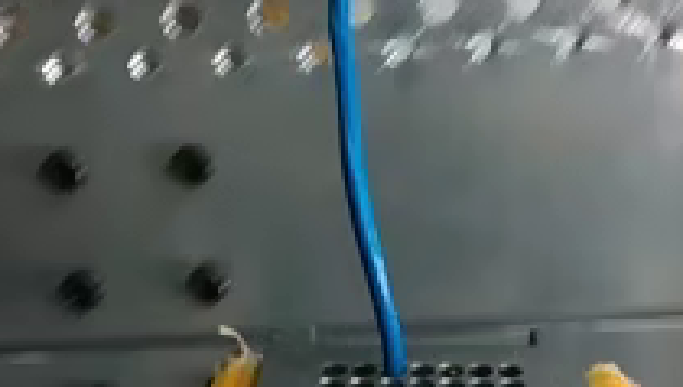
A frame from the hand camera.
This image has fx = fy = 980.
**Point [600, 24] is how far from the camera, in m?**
0.227

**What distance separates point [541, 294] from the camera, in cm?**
23.8

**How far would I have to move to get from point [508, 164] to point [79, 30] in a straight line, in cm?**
10.5

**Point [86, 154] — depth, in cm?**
24.0

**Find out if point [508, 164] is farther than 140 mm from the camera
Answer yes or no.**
yes

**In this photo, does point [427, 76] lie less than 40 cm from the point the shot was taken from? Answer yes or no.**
yes

